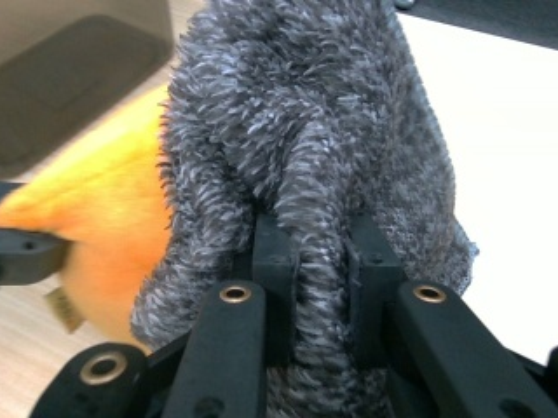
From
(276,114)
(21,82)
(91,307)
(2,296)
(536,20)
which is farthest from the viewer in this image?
(536,20)

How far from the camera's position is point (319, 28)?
0.08 metres

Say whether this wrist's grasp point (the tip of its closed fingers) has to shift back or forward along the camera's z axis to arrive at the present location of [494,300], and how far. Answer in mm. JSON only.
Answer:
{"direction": "forward", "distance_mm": 111}

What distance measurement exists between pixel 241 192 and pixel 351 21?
0.149 ft

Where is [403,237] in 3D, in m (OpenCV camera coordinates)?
(0.032, 0.007, 0.099)

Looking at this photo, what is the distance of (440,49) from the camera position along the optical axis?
0.35 m

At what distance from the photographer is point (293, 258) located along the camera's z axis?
0.246 feet

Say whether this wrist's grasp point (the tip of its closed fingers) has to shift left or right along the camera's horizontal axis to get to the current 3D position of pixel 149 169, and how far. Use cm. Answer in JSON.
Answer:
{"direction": "left", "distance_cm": 4.1}

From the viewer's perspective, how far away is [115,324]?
110mm

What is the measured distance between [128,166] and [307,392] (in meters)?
0.07

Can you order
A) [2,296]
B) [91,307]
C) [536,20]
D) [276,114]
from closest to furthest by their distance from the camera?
1. [276,114]
2. [91,307]
3. [2,296]
4. [536,20]

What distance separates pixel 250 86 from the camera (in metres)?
0.08

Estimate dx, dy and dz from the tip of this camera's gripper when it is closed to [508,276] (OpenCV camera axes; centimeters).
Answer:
(13.2, 3.5, 11.9)

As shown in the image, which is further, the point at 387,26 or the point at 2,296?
the point at 2,296

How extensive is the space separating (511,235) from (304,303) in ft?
0.74

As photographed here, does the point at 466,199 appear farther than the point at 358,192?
Yes

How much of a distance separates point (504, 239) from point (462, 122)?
0.10 meters

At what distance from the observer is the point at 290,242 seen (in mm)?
79

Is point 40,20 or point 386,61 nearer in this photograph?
point 386,61

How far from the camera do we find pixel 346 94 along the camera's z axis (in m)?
0.09

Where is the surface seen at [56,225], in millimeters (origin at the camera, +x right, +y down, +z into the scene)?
(-64, 5, 108)

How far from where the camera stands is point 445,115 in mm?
306

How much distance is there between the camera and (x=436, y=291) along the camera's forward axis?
7.0 cm

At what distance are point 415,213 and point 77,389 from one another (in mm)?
84

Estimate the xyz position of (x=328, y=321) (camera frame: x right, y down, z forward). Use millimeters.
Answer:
(10, 22, 76)

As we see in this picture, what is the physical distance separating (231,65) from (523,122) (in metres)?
0.30

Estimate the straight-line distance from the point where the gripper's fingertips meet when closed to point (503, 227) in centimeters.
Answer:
19.6
